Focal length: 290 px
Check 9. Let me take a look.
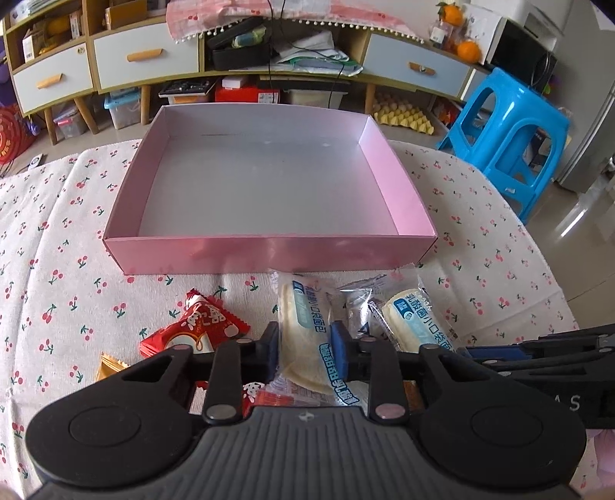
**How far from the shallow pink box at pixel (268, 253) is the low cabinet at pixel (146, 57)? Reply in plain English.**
Estimated: 35.7 inches.

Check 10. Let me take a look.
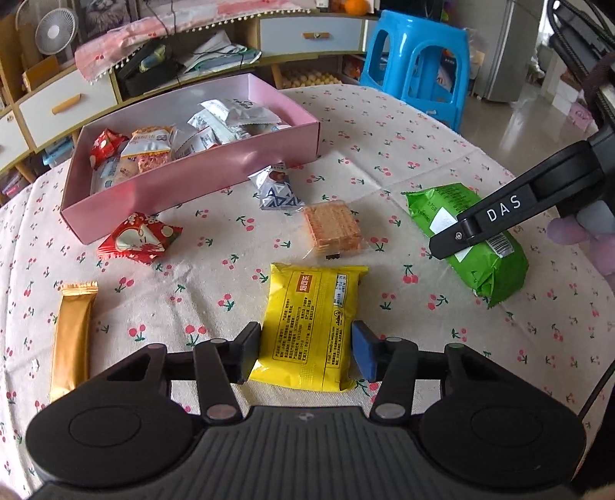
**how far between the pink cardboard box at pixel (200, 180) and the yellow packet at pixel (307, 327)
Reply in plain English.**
Roughly 6.5 inches in a straight line.

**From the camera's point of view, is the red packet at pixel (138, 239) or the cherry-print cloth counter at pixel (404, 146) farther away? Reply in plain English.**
The cherry-print cloth counter.

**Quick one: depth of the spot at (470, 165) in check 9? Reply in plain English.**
I'd say 15.3 inches.

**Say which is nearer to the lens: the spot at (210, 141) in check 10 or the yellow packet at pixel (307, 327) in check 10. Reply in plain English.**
The yellow packet at pixel (307, 327) in check 10 is in front.

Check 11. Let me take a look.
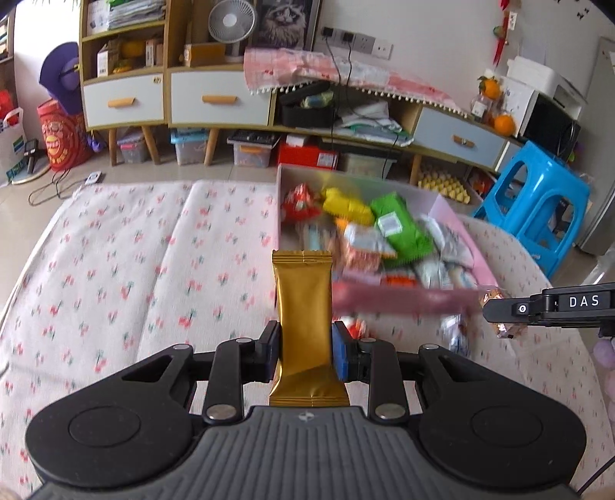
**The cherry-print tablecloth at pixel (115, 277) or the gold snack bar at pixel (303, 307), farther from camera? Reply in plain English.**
I think the cherry-print tablecloth.

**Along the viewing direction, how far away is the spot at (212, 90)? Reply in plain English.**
About 32.3 inches.

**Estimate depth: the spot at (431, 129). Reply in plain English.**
The depth is 38.0 inches.

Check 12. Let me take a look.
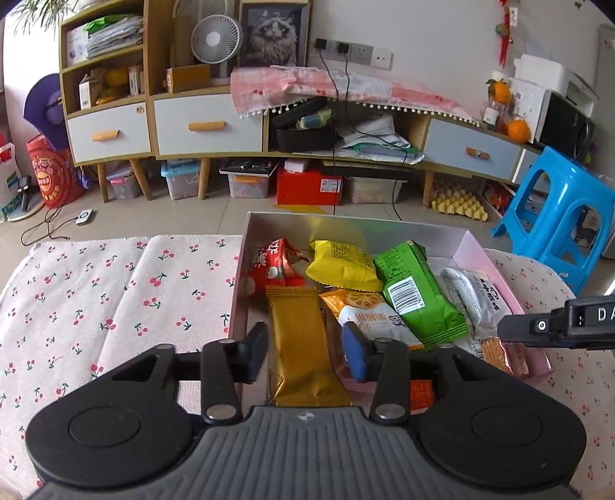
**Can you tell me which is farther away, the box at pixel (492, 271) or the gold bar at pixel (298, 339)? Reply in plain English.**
I think the box.

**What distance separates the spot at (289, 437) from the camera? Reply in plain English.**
2.1 inches, roughly.

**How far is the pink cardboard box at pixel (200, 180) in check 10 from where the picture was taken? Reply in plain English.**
Looks like 9.2 inches.

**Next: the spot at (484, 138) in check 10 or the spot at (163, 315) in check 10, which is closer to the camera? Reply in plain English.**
The spot at (163, 315) in check 10 is nearer.

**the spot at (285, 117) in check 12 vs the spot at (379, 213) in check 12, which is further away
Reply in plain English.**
The farther one is the spot at (379, 213) in check 12.

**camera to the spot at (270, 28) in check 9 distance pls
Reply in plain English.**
Close to 27.5 inches.

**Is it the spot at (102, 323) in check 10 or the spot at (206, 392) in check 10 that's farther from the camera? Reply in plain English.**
The spot at (102, 323) in check 10 sits farther back.

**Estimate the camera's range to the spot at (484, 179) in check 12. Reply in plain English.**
49.5 inches, roughly.

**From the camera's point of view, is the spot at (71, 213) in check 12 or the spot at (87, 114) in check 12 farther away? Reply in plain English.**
The spot at (71, 213) in check 12 is farther.

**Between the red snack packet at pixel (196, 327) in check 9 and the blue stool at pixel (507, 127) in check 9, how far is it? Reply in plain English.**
~37.6 inches

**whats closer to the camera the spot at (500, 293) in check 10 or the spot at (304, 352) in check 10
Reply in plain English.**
Going with the spot at (304, 352) in check 10.

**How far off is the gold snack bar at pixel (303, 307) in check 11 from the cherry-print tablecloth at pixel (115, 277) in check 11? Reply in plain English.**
~8.6 inches

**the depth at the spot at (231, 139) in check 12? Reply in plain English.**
Estimated at 33.3 inches.

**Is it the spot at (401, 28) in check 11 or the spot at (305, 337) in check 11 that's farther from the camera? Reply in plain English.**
The more distant is the spot at (401, 28) in check 11.

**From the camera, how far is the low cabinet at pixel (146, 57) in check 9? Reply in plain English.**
Roughly 24.8 inches from the viewpoint.

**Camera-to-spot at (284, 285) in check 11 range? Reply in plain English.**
6.5 inches, roughly.

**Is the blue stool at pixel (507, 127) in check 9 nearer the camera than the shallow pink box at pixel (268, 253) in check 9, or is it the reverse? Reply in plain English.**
Going with the shallow pink box.

